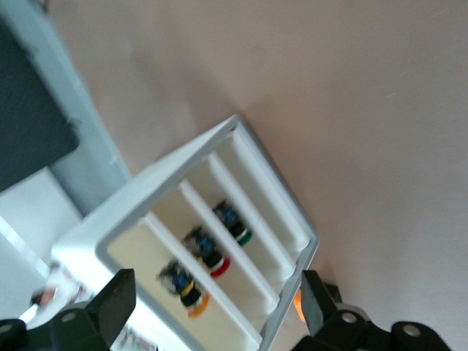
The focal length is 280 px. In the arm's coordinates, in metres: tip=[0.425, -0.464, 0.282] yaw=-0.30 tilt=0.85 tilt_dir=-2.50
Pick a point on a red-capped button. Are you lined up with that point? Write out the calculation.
Red-capped button: at (208, 255)
Going straight down, the gripper lands at: (357, 94)
Gap right in the picture ~ -0.119 m
Gap up in the picture ~ -0.222 m
Picture right, in the arm's axes = (cos(yaw), sin(yaw)) = (cos(-0.30), sin(-0.30)) = (0.955, -0.296)
Picture up, in the arm's axes = (-sin(yaw), cos(yaw)) = (0.296, 0.955)
Move = gap right * picture right + gap up * picture up = -0.119 * (0.955, -0.296) + (-0.222) * (0.296, 0.955) = (-0.179, -0.177) m
New position = tip + move = (0.425, -0.464) + (-0.179, -0.177) = (0.246, -0.641) m
Distance to move = sqrt((-0.179)**2 + (-0.177)**2) = 0.252 m
Lined up (within 0.02 m)? 0.252 >= 0.02, so no
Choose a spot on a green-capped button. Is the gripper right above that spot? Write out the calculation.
Green-capped button: at (234, 224)
Going straight down, the gripper lands at: (357, 94)
Gap right in the picture ~ -0.118 m
Gap up in the picture ~ -0.223 m
Picture right, in the arm's axes = (cos(yaw), sin(yaw)) = (cos(-0.30), sin(-0.30)) = (0.955, -0.296)
Picture up, in the arm's axes = (-sin(yaw), cos(yaw)) = (0.296, 0.955)
Move = gap right * picture right + gap up * picture up = -0.118 * (0.955, -0.296) + (-0.223) * (0.296, 0.955) = (-0.179, -0.178) m
New position = tip + move = (0.425, -0.464) + (-0.179, -0.178) = (0.246, -0.642) m
Distance to move = sqrt((-0.179)**2 + (-0.178)**2) = 0.252 m
Lined up (within 0.02 m)? 0.252 >= 0.02, so no
